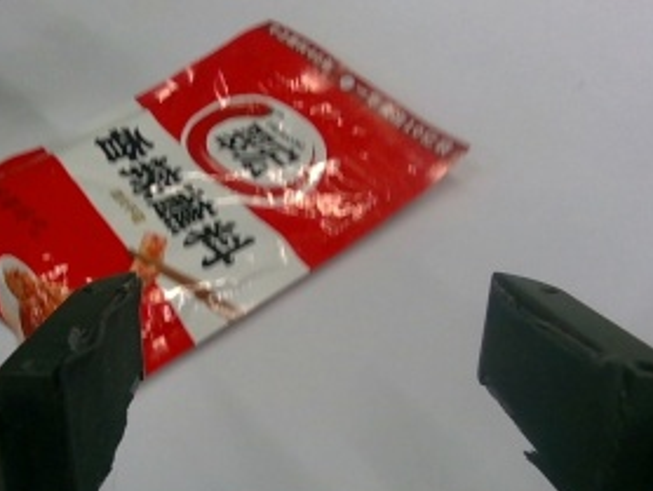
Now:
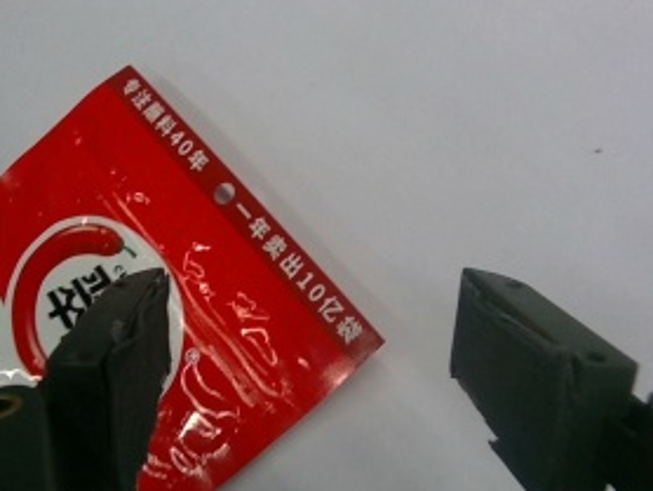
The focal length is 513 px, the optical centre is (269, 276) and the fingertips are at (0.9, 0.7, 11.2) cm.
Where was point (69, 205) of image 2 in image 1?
[228, 90]
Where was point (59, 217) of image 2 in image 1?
[221, 96]
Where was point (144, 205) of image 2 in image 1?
[287, 89]
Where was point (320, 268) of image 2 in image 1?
[418, 115]
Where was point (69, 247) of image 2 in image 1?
[230, 112]
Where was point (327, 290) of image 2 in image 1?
[425, 127]
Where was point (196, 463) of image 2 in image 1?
[335, 223]
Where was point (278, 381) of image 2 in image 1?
[390, 179]
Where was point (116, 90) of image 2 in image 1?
[263, 30]
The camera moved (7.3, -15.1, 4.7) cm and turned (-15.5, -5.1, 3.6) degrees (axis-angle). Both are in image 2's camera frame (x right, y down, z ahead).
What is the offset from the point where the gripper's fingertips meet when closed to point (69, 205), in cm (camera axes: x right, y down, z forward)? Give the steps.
In image 1: (228, 90)
Lens distortion: small
Corrected for the turn = (228, 90) rotated by (15.5, 5.1, -3.6) degrees = (253, -85)
Disparity in y = -85 - 205 = -290 px
Pixels from centre = -85 - 276 = -361 px
Depth = (focal length · move down - pixels from centre · move ahead) / disparity = (513 · (-15.1) - (-361) · 4.7) / (-290) = (-7746.3 - (-1696.7)) / (-290) = -6049.6 / (-290) = 20.9 cm
Right of the camera = (x - centre x) · depth / focal length = (69 - 269) · 20.9 / 513 = -8.1 cm
Down from the camera = (y - centre y) · depth / focal length = (205 - 276) · 20.9 / 513 = -2.9 cm
From the fingertips = (right, down, depth) - fingertips = (-8.1, -2.9, 20.9) - (0.9, 0.7, 11.2) = (-9.0, -3.6, 9.7) cm
Between the fingers? no
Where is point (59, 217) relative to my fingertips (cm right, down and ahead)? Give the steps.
In image 1: (221, 96)
Lens distortion: small
Corrected for the turn = (221, 96) rotated by (15.5, 5.1, -3.6) degrees = (246, -77)
Disparity in y = -77 - 217 = -294 px
Pixels from centre = -77 - 276 = -353 px
Depth = (focal length · move down - pixels from centre · move ahead) / disparity = (513 · (-15.1) - (-353) · 4.7) / (-294) = (-7746.3 - (-1659.1)) / (-294) = -6087.2 / (-294) = 20.7 cm
Right of the camera = (x - centre x) · depth / focal length = (59 - 269) · 20.7 / 513 = -8.5 cm
Down from the camera = (y - centre y) · depth / focal length = (217 - 276) · 20.7 / 513 = -2.4 cm
From the fingertips = (right, down, depth) - fingertips = (-8.5, -2.4, 20.7) - (0.9, 0.7, 11.2) = (-9.4, -3.1, 9.5) cm
Between the fingers? no
